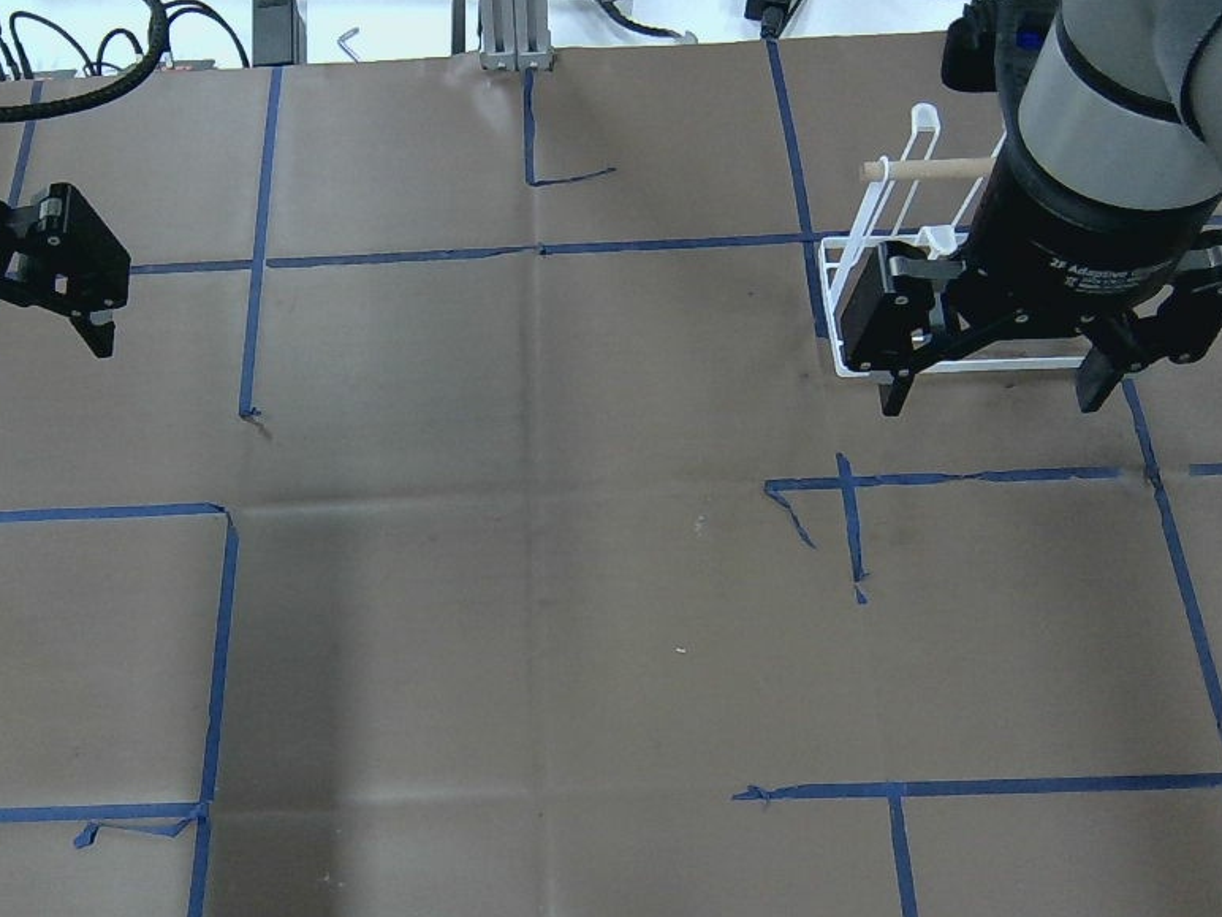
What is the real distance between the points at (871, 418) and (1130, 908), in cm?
39.5
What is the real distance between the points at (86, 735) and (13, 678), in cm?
7.7
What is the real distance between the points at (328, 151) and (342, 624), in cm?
47.0
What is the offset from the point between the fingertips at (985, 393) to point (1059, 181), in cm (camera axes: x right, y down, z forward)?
-4.6, -5.4, -16.5
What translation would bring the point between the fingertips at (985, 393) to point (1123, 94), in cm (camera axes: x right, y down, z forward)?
-4.6, -6.8, -20.4
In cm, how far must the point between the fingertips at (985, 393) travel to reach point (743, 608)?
32.9
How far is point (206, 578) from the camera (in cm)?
86.9
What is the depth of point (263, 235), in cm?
100.6
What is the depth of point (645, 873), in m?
0.764
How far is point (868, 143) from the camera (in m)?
1.009
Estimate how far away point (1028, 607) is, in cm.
82.7
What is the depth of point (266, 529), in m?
0.888
